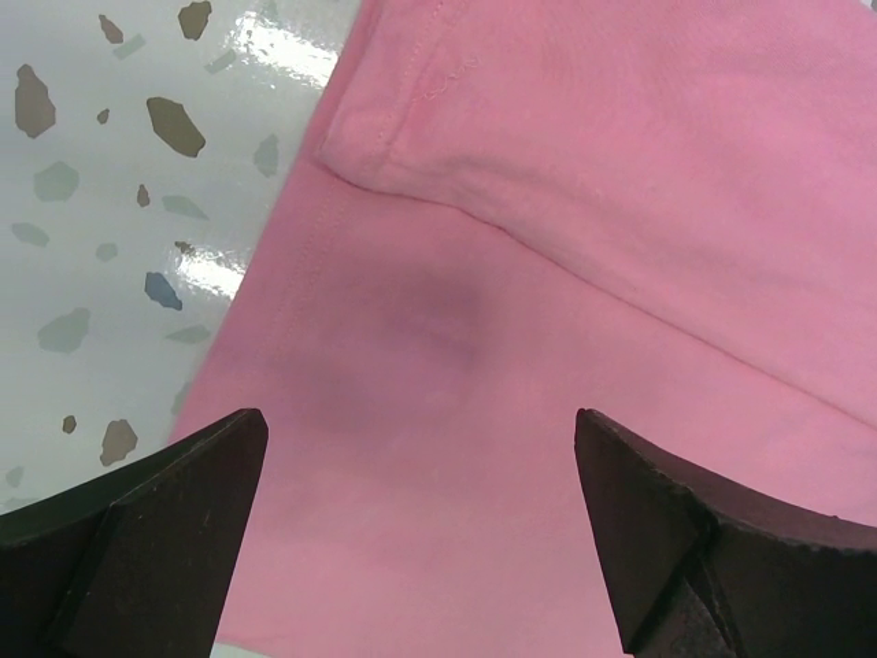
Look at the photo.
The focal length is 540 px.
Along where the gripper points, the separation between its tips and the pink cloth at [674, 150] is 0.097 metres.
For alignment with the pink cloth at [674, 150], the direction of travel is right.
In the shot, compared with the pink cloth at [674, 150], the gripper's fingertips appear lower.
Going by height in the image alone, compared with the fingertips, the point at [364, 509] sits lower.
